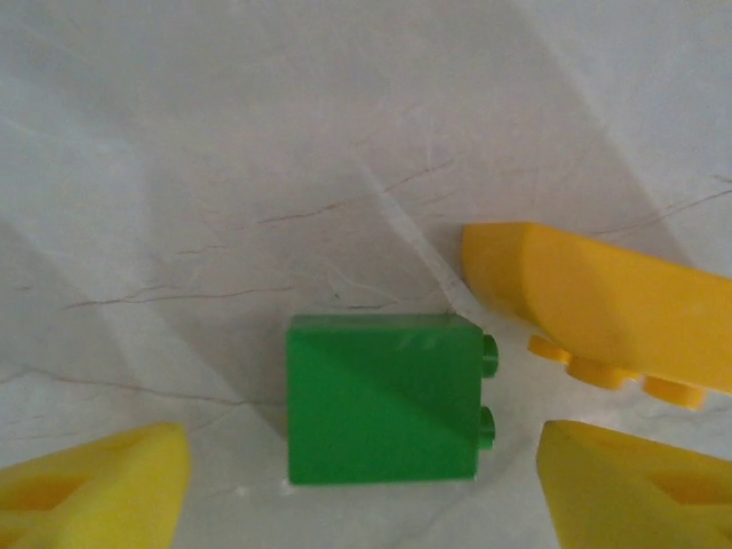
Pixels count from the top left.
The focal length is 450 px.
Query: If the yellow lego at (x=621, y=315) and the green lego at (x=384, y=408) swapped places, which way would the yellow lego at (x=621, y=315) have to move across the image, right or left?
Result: Left.
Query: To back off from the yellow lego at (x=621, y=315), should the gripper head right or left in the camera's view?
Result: Left.
